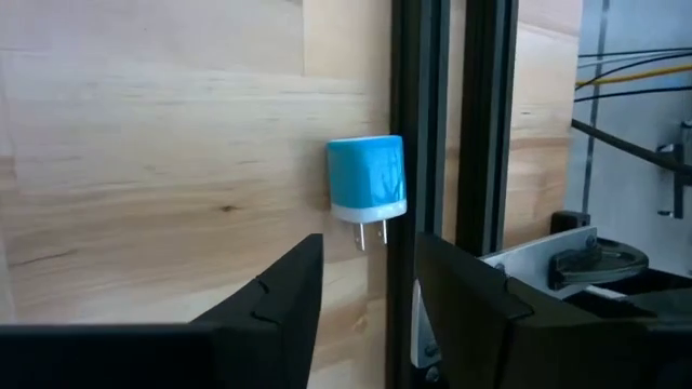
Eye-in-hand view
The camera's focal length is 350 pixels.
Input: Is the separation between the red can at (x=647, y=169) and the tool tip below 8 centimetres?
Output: Not found.
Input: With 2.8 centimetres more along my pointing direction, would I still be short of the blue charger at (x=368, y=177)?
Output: Yes.
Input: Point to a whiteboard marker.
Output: Not in this picture.
